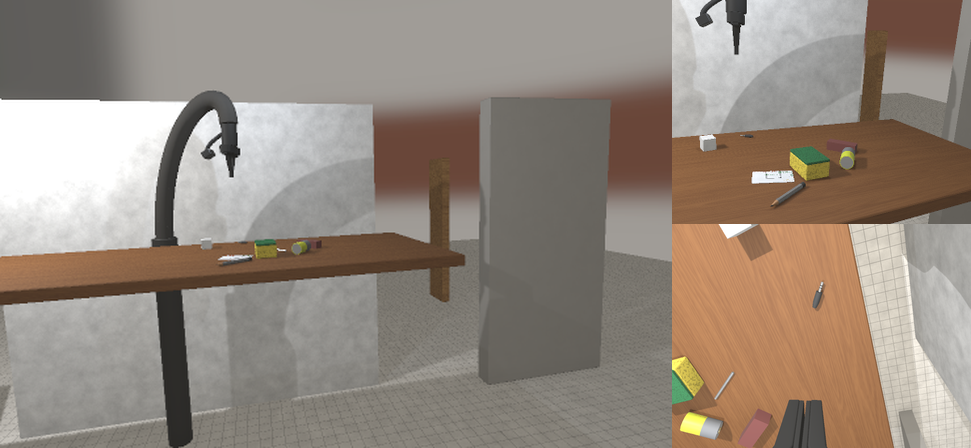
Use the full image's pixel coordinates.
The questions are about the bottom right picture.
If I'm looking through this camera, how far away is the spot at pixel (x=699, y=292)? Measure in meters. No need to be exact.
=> Approximately 0.32 m.
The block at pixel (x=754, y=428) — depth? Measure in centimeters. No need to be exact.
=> 41 cm or so.
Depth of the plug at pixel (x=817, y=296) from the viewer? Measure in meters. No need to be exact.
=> Its depth is about 0.31 m.
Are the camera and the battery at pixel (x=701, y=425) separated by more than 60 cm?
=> No
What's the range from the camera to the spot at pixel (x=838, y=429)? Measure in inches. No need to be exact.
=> That's 17 in.
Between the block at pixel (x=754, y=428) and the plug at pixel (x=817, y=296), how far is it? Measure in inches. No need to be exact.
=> Roughly 10 in in a straight line.
